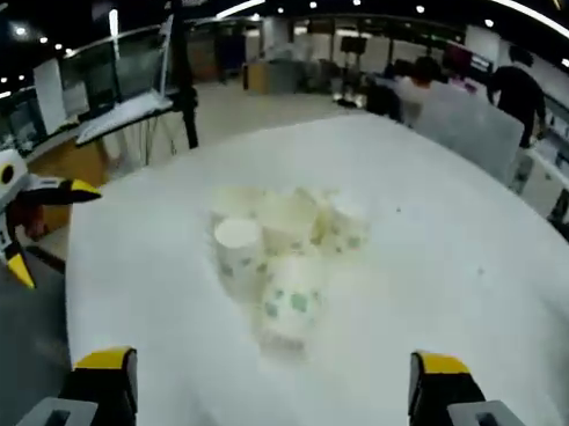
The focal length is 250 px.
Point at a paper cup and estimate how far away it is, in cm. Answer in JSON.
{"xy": [239, 241], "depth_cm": 25.4}
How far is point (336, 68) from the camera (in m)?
3.729
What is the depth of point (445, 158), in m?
0.653
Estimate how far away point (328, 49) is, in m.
3.471
